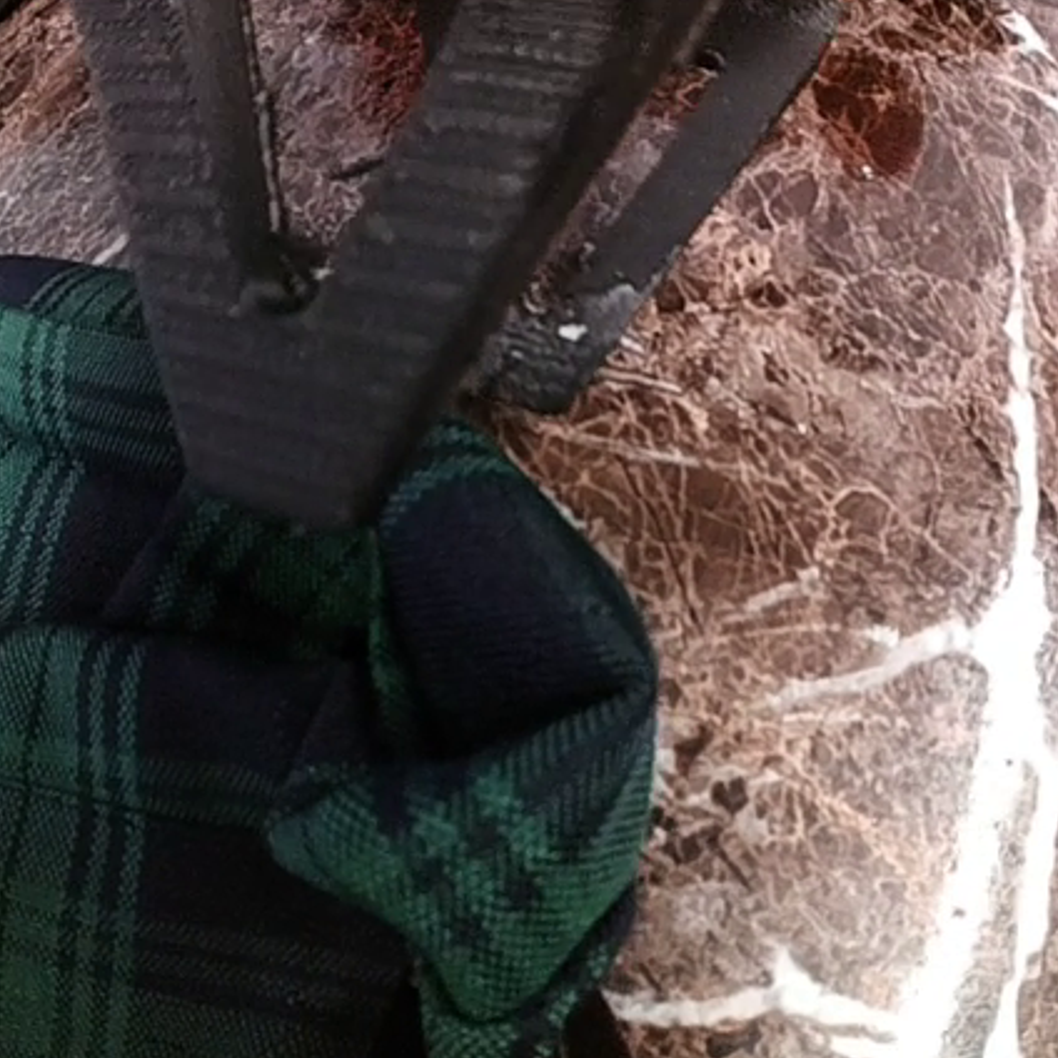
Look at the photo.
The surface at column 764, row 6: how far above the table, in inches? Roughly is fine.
2 in
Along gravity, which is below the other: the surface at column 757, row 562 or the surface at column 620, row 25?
the surface at column 757, row 562
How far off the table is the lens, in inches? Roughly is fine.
5 in
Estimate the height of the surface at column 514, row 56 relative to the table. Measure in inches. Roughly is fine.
4 in
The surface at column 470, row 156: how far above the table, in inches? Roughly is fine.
4 in
